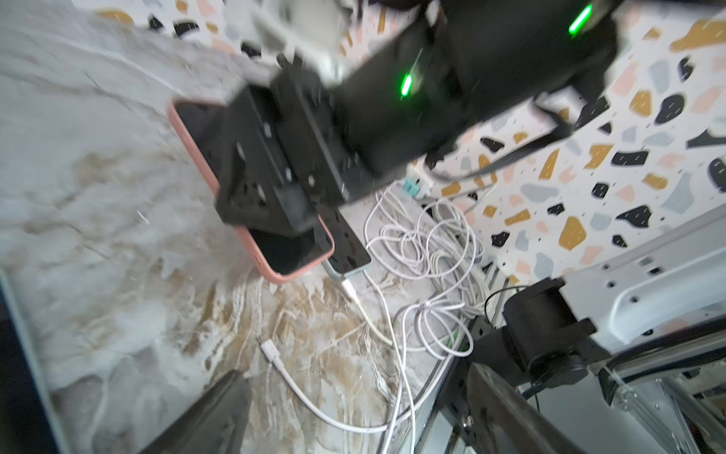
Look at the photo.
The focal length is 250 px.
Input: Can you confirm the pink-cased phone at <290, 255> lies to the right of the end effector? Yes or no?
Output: no
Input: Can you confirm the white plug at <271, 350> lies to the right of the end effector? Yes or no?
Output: no
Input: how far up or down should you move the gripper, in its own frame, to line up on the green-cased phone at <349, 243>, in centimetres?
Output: down by 8.3 cm
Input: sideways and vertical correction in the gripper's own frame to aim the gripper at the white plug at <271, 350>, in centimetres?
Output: left by 7.8 cm, then down by 10.0 cm
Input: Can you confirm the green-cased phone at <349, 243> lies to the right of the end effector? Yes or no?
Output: no
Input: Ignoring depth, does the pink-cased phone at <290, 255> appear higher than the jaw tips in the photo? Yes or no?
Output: yes
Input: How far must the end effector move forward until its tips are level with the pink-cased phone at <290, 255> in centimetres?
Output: 10.3 cm
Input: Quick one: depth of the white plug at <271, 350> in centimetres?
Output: 22.6 cm
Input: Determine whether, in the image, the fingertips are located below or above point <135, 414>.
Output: above
